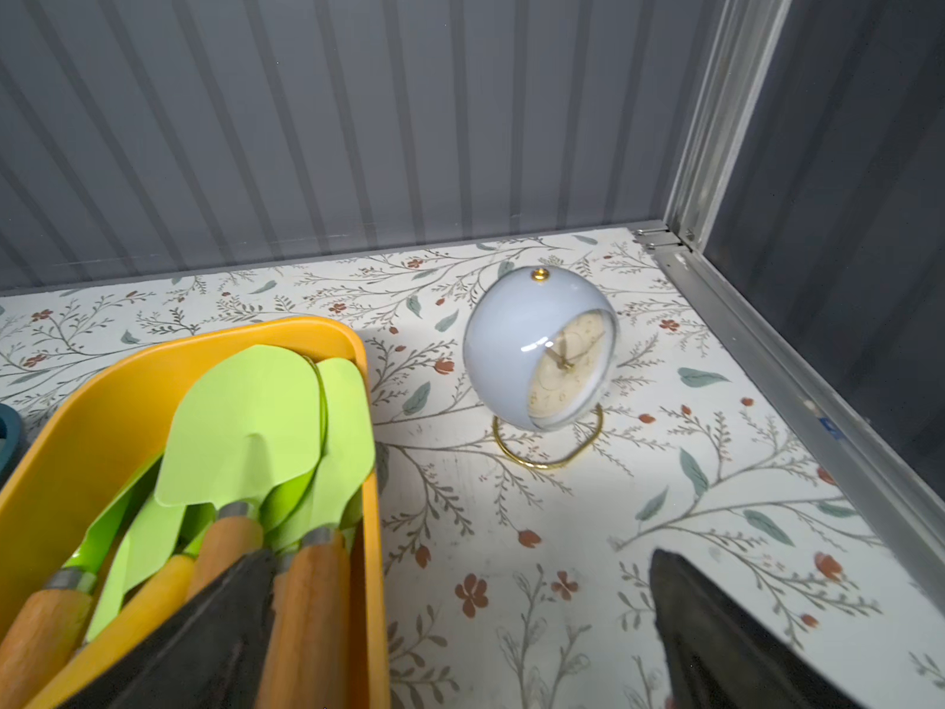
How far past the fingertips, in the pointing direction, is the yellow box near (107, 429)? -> 4.6 inches
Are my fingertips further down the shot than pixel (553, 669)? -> no
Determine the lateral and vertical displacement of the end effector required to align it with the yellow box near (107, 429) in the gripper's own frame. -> left by 8.1 inches; down by 2.0 inches
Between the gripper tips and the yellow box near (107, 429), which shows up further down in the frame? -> the gripper tips
